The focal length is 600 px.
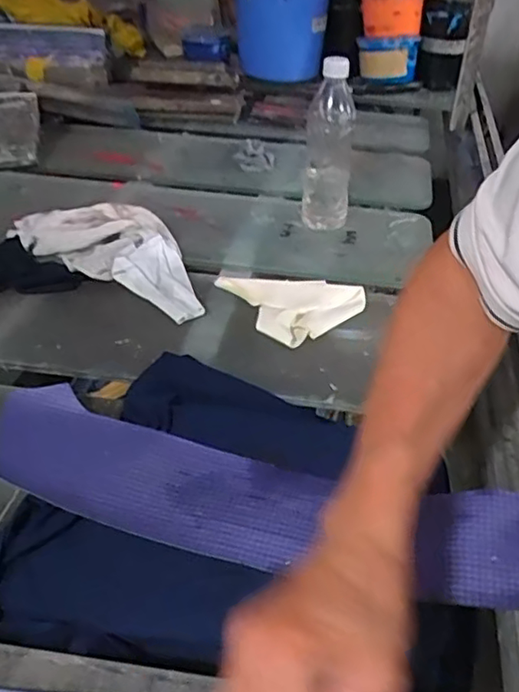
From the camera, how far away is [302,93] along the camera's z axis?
3.634 feet

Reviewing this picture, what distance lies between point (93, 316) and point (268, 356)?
195 mm

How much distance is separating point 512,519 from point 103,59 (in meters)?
1.091

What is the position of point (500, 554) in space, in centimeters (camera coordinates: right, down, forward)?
(16.4, 14.2, 39.6)

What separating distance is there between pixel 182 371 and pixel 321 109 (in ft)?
1.170

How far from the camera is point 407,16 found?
101.4 centimetres

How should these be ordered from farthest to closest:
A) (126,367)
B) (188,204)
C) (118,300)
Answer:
(188,204) → (118,300) → (126,367)

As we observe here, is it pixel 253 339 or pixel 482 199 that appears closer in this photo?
pixel 482 199

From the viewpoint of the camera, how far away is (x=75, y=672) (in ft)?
1.196

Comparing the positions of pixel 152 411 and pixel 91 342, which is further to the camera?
pixel 91 342

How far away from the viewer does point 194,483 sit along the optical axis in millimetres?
471

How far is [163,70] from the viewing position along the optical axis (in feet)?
3.437

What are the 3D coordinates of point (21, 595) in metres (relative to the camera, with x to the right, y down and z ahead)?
(-0.155, 0.165, 0.406)

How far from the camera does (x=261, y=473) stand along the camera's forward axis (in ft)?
1.561

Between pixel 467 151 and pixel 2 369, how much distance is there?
808mm

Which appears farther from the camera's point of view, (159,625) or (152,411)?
(152,411)

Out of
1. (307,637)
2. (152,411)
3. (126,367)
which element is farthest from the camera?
(126,367)

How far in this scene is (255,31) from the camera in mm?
1033

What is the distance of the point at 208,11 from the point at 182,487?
1954mm

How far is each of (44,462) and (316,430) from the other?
21.5cm

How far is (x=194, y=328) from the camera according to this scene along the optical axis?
629 mm

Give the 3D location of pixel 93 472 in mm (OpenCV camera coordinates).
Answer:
(-126, 97, 470)

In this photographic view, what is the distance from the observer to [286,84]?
1111mm
